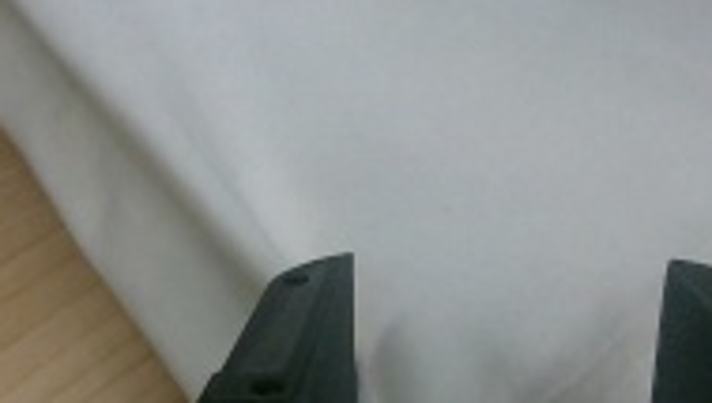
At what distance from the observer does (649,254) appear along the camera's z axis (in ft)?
0.509

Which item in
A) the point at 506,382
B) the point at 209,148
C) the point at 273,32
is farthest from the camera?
the point at 273,32

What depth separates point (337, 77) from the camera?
171 mm

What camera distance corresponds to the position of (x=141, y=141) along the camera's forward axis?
14.9 cm

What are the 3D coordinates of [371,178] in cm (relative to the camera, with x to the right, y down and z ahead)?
(0.3, -0.4, 15.8)

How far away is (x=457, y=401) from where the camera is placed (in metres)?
0.119

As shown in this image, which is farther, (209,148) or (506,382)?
(209,148)

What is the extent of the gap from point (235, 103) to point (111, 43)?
28 mm

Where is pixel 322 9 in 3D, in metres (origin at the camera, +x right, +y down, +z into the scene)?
(-0.007, -0.041, 0.182)

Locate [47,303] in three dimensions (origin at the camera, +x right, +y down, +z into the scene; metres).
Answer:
(-0.056, 0.019, 0.154)

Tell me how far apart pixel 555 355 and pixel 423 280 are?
0.026m

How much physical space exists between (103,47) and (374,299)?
7.5 cm

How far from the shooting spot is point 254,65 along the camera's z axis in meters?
0.169

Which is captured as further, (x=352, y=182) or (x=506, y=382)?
(x=352, y=182)

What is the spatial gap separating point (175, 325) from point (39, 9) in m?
0.077

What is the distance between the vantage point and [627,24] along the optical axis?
19.4 cm

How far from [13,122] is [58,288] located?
3.9 centimetres

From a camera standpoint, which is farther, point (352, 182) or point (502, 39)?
point (502, 39)

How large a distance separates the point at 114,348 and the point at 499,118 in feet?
0.289

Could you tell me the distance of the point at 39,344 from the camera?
0.148 meters

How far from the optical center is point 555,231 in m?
0.156

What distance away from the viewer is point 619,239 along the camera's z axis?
15.7 cm

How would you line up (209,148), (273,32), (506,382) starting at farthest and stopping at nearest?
1. (273,32)
2. (209,148)
3. (506,382)
